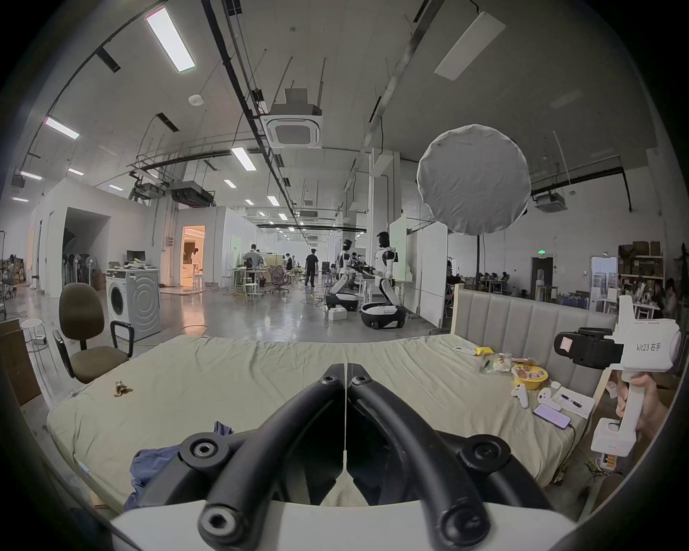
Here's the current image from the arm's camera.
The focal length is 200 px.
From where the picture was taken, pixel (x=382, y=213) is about 6.35 metres away.
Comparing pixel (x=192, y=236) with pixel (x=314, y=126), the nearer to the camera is pixel (x=314, y=126).
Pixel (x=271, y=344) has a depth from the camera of 1.13 metres.
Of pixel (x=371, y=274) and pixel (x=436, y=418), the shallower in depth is pixel (x=436, y=418).
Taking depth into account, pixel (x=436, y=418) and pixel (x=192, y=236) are 8.39 metres apart.
